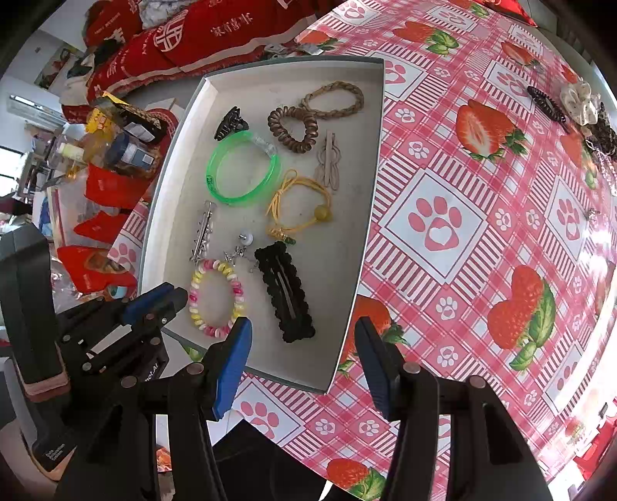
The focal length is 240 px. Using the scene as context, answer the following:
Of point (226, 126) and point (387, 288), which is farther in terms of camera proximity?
point (226, 126)

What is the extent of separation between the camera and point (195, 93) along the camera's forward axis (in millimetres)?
207

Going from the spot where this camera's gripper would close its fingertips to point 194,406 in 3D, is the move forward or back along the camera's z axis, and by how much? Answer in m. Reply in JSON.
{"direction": "back", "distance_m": 0.070}

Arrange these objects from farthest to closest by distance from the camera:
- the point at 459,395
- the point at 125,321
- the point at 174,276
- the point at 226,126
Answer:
the point at 174,276
the point at 226,126
the point at 125,321
the point at 459,395

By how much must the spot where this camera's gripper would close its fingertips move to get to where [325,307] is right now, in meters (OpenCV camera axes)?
(0.017, -0.001, 0.054)

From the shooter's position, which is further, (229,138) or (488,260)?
(229,138)

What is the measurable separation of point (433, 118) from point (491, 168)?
7.2cm

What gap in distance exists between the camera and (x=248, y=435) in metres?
0.233

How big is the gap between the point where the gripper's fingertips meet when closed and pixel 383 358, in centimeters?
5.5

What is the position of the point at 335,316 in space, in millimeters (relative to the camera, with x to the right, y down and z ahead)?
(26, 42, 180)

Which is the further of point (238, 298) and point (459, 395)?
point (238, 298)

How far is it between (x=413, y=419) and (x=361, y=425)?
6.25 inches

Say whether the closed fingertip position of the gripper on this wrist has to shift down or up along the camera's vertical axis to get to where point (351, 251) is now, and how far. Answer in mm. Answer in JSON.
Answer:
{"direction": "up", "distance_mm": 45}

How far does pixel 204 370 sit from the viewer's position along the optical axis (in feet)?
0.253

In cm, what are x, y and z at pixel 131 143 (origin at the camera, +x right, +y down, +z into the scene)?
(-43.1, -30.2, 42.6)

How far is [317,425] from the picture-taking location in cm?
18.4

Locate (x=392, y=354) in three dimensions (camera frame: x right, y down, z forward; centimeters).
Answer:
(3.7, 3.7, 8.7)

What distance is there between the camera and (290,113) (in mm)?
193

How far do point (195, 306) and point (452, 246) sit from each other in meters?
0.239

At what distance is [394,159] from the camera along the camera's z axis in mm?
179

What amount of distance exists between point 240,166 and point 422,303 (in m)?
0.203

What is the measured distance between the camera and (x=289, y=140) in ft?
0.623

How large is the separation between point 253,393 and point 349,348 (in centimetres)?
10.6

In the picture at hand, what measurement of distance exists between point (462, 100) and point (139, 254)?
41.1 centimetres

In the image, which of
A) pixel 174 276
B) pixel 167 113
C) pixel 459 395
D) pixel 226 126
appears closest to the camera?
pixel 459 395

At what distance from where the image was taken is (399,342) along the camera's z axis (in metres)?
0.169

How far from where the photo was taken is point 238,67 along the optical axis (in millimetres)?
192
